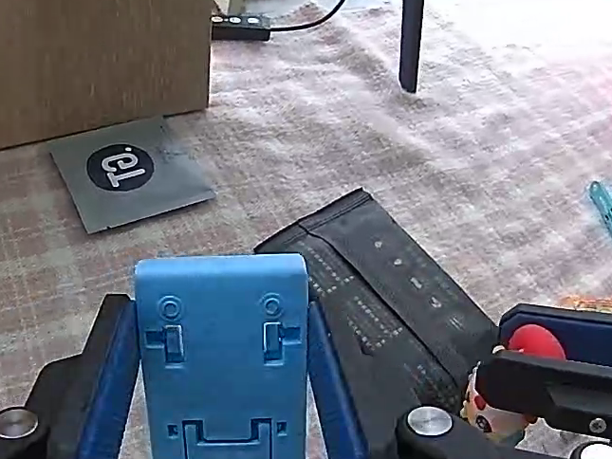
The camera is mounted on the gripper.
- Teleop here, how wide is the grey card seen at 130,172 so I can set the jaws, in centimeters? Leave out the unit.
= 7.3
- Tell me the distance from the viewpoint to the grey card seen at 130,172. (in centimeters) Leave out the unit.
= 32.2
